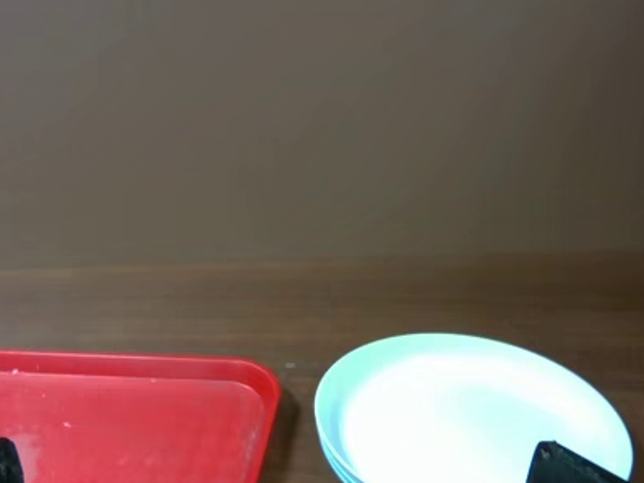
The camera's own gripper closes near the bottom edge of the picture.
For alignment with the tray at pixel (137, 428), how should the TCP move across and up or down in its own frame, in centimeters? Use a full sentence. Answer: The sideways and vertical offset from the gripper's axis to the tray at pixel (137, 428) is 10.2 cm left and 19.3 cm down.
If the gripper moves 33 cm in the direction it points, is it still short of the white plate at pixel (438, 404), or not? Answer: No
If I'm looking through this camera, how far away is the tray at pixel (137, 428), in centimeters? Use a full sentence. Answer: The distance between the lens and the tray at pixel (137, 428) is 38.4 cm.
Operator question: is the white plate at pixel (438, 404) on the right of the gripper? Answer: Yes
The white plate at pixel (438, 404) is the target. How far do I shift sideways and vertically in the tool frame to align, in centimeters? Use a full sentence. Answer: The alignment correction needed for the white plate at pixel (438, 404) in the gripper's frame is 11.4 cm right and 16.7 cm down.
